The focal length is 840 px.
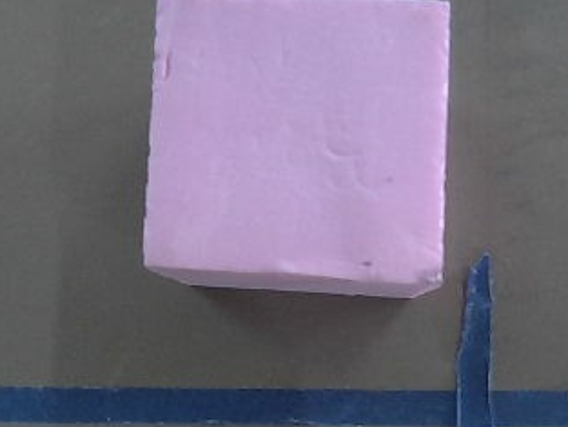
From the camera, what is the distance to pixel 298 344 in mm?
228

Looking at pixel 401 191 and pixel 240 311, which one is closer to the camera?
pixel 401 191

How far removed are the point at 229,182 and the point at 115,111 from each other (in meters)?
0.077

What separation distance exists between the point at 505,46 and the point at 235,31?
0.307ft

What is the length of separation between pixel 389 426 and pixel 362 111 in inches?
3.62

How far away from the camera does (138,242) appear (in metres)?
0.234

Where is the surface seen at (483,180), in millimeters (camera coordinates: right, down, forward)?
(55, -9, 234)

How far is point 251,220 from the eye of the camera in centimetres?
17.4

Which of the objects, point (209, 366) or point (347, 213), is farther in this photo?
point (209, 366)

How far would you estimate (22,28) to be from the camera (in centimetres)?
24.5

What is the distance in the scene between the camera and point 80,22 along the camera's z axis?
9.64 inches

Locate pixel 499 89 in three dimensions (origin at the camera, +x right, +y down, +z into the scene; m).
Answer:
(0.060, -0.034, 0.238)

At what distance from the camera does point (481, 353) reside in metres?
0.226

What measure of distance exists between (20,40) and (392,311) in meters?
0.130

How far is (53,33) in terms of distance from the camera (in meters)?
0.245

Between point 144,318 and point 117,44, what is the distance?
0.078 m

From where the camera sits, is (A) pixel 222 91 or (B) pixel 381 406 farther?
(B) pixel 381 406

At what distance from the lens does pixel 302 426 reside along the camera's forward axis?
225mm

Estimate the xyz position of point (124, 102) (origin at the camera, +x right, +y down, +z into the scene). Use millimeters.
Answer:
(-45, -31, 241)

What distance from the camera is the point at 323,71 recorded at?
0.179m
